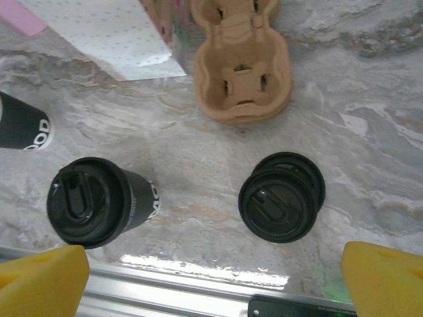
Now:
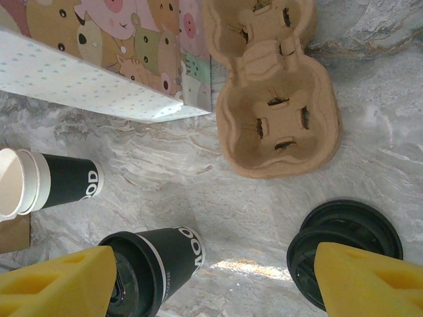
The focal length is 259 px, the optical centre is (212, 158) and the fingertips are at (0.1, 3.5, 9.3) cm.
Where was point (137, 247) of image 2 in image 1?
[110, 169]
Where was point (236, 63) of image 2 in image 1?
[214, 29]
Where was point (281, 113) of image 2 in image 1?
[244, 77]
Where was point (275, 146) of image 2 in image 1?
[237, 103]
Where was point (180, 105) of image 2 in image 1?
[168, 56]
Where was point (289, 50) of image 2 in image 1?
[258, 25]
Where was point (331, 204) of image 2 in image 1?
[277, 154]
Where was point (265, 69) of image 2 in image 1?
[239, 34]
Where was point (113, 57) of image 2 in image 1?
out of view
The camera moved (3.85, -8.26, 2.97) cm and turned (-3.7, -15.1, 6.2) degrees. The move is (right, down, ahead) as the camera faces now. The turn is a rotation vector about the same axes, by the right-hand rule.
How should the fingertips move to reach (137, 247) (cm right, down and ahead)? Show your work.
Same point in image 1: (110, 169)
Lens distortion: small
Corrected for the turn = (110, 169) rotated by (3.7, 15.1, -6.2) degrees = (184, 159)
Shift in y = 159 − 247 = -88 px
Pixels from centre = 159 − 158 = 1 px
Depth = (focal length × move down − pixels from centre × move ahead) ÷ shift = (259 × (-8.26) − 1 × 2.97) ÷ (-88) = (-2139.34 − 2.97) ÷ (-88) = -2142.31 ÷ (-88) = 24.3 cm
Right of the camera = (x − centre x) × depth ÷ focal length = (137 − 212) × 24.3 ÷ 259 = -7.0 cm
Down from the camera = (y − centre y) × depth ÷ focal length = (247 − 158) × 24.3 ÷ 259 = 8.4 cm
From the fingertips = (right, down, depth) − fingertips = (-7.0, 8.4, 24.3) − (0.1, 3.5, 9.3) = (-7.1, 4.9, 15.0) cm
Between the fingers? no
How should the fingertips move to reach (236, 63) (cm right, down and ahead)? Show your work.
Same point in image 1: (214, 29)
Lens distortion: small
Corrected for the turn = (214, 29) rotated by (3.7, 15.1, -6.2) degrees = (269, 0)
Shift in y = 0 − 63 = -63 px
Pixels from centre = 0 − 158 = -158 px
Depth = (focal length × move down − pixels from centre × move ahead) ÷ shift = (259 × (-8.26) − (-158) × 2.97) ÷ (-63) = (-2139.34 − (-469.26)) ÷ (-63) = -1670.08 ÷ (-63) = 26.5 cm
Right of the camera = (x − centre x) × depth ÷ focal length = (236 − 212) × 26.5 ÷ 259 = 2.5 cm
Down from the camera = (y − centre y) × depth ÷ focal length = (63 − 158) × 26.5 ÷ 259 = -9.7 cm
From the fingertips = (right, down, depth) − fingertips = (2.5, -9.7, 26.5) − (0.1, 3.5, 9.3) = (2.4, -13.2, 17.2) cm
Between the fingers? no
